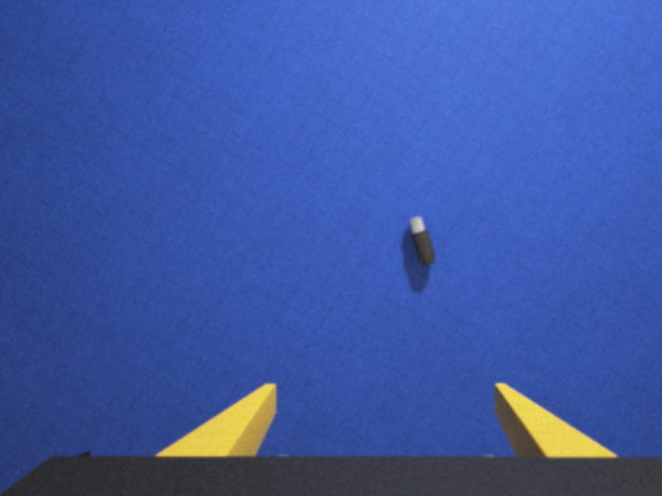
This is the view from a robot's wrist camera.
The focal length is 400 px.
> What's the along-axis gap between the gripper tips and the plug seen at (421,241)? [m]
Moving straight along its axis, the tool tip reaches the level of the plug seen at (421,241) after 0.212 meters.
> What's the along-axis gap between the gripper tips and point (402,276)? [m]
Moving straight along its axis, the tool tip reaches the level of point (402,276) after 0.228 meters.
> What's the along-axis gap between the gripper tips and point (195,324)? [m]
Moving straight along its axis, the tool tip reaches the level of point (195,324) after 0.229 meters.
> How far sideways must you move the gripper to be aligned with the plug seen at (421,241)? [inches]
Seen from the wrist camera, the plug seen at (421,241) is offset from the fingertips by 1.2 inches right.
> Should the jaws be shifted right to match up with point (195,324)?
nope
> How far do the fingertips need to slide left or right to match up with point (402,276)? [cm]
The horizontal offset in the image from the tool tip to point (402,276) is 1.6 centimeters right.
